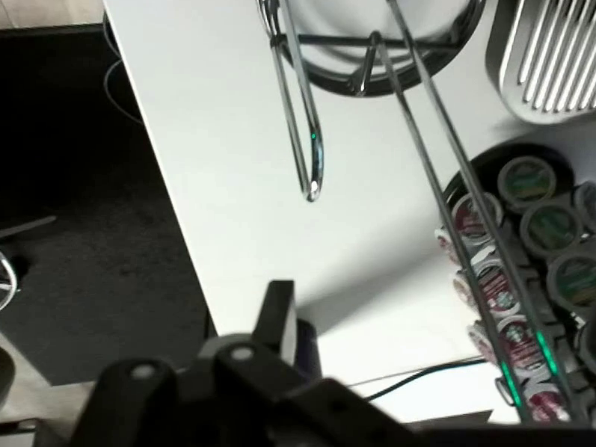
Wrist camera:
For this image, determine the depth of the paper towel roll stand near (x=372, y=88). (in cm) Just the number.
46
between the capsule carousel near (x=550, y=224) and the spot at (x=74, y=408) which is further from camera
spot at (x=74, y=408)
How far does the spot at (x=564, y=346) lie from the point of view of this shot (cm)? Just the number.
42
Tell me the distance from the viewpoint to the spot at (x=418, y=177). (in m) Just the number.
0.56
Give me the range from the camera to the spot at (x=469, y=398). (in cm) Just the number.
100
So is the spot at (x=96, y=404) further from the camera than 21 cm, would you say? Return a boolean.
false
